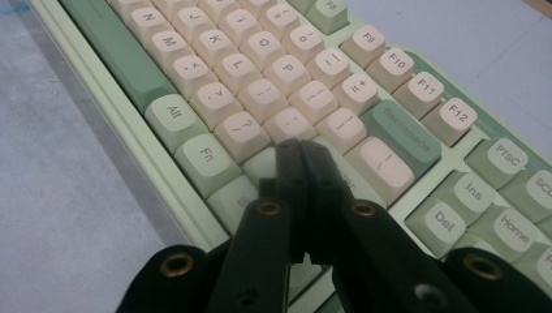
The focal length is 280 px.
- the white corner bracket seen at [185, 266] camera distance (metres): Not in frame
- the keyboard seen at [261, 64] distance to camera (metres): 0.135
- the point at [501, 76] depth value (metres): 0.216
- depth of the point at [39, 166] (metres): 0.122
